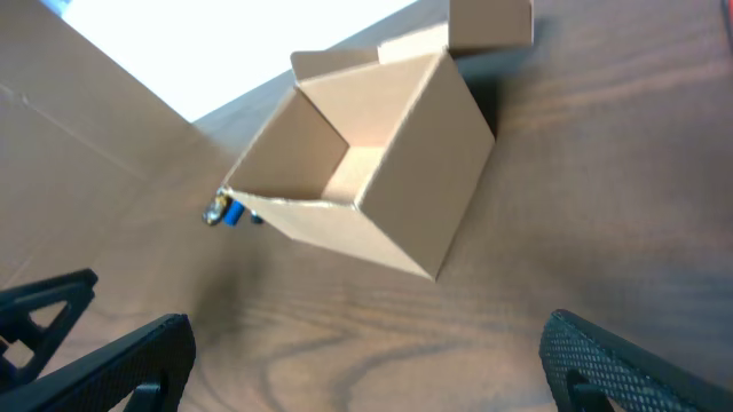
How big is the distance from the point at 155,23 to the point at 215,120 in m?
0.23

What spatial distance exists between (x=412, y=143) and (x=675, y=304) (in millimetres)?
163

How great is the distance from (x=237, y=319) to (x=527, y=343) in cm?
28.7

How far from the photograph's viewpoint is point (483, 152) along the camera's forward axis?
302 mm

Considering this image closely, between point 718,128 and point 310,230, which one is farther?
point 310,230

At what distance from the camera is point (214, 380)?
13.93 inches

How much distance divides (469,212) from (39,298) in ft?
1.02

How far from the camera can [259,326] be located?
36.0 centimetres

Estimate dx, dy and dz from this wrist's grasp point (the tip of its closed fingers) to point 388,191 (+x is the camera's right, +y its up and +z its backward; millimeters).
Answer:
(16, 43, -136)

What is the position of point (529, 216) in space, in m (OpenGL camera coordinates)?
(0.116, -0.009, -0.258)

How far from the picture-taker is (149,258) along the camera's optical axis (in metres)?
0.63

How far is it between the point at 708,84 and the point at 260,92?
0.73 meters

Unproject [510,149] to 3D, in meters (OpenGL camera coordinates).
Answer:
(0.120, 0.045, -0.303)

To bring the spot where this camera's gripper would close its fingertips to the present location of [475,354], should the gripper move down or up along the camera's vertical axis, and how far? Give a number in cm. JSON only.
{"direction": "down", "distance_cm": 5.7}

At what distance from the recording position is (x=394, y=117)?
345 millimetres

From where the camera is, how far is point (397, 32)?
21.96 inches

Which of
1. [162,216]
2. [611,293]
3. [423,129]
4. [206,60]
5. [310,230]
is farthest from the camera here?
[206,60]

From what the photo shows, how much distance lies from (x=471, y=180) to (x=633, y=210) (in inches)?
4.29

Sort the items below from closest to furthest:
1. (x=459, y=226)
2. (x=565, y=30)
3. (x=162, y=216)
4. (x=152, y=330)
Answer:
1. (x=152, y=330)
2. (x=459, y=226)
3. (x=565, y=30)
4. (x=162, y=216)

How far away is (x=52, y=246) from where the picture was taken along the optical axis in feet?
2.60

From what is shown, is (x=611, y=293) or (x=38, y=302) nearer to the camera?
(x=611, y=293)

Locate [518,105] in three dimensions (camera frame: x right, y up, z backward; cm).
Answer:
(13.6, 8.7, -32.5)

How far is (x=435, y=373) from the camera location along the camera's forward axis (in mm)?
234

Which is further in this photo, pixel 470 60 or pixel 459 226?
pixel 470 60

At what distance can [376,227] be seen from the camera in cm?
22.7

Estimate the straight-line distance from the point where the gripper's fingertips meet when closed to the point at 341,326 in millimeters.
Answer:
215

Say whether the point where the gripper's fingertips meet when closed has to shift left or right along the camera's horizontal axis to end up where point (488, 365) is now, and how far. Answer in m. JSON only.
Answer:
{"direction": "right", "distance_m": 0.074}
